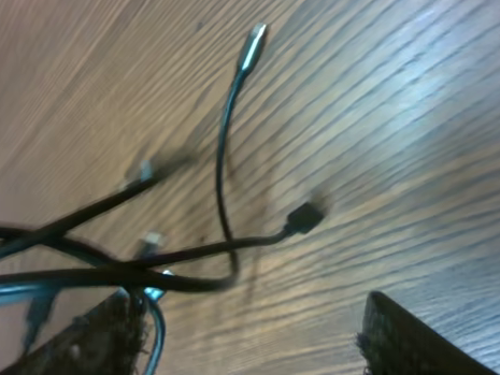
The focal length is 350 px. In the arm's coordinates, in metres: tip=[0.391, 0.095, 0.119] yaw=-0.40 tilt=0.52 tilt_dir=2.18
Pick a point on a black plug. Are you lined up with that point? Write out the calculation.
Black plug: pixel (305, 217)
Spot straight below the gripper: (353, 207)
Gap right in the image ≈ -0.030 m
Gap up in the image ≈ -0.009 m
Image right, in the arm's axes = (cos(yaw), sin(yaw)) = (cos(-0.40), sin(-0.40)) = (0.921, -0.389)
Image up, in the arm's axes = (-sin(yaw), cos(yaw)) = (0.389, 0.921)
Move = gap right × image right + gap up × image up = -0.030 × (0.921, -0.389) + (-0.009) × (0.389, 0.921) = (-0.031, 0.003) m
Target = tip + move = (0.391, 0.095) + (-0.031, 0.003) = (0.360, 0.098) m
Distance to move = √((-0.031)² + 0.003²) = 0.031 m
Lined up (within 0.02 m)? 0.031 ≥ 0.02, so no
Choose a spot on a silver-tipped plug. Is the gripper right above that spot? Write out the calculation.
Silver-tipped plug: pixel (251, 53)
Spot straight below the gripper: (353, 207)
Gap right in the image ≈ -0.069 m
Gap up in the image ≈ 0.094 m
Image right, in the arm's axes = (cos(yaw), sin(yaw)) = (cos(-0.40), sin(-0.40)) = (0.921, -0.389)
Image up, in the arm's axes = (-sin(yaw), cos(yaw)) = (0.389, 0.921)
Move = gap right × image right + gap up × image up = -0.069 × (0.921, -0.389) + 0.094 × (0.389, 0.921) = (-0.027, 0.113) m
Target = tip + move = (0.391, 0.095) + (-0.027, 0.113) = (0.364, 0.208) m
Distance to move = √((-0.027)² + 0.113²) = 0.116 m
Lined up (within 0.02 m)? 0.116 ≥ 0.02, so no
